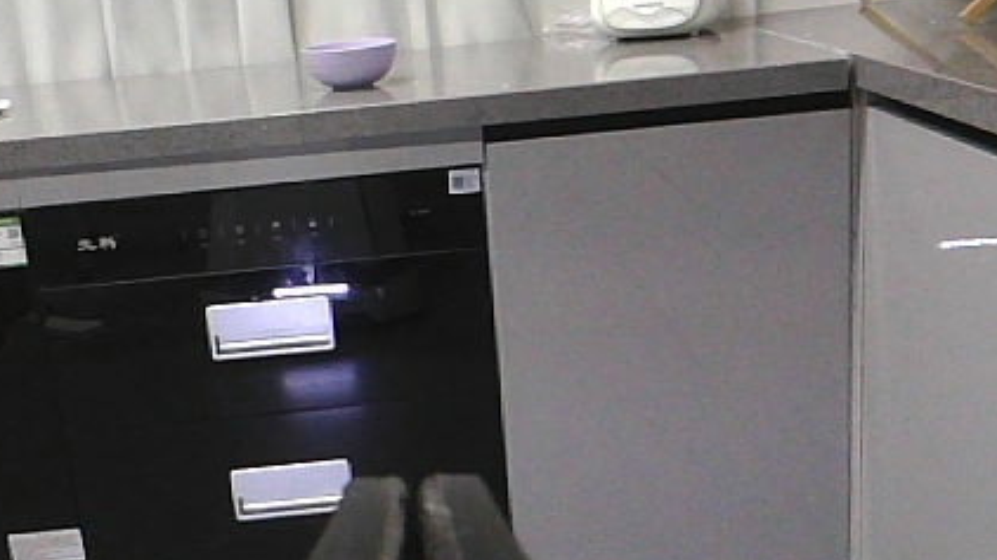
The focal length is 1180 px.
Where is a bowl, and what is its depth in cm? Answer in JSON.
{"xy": [348, 64], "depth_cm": 156.9}
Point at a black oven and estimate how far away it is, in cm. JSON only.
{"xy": [268, 343], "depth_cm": 147.8}
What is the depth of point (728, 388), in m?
1.514
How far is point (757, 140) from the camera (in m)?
1.407
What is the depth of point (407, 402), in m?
1.510
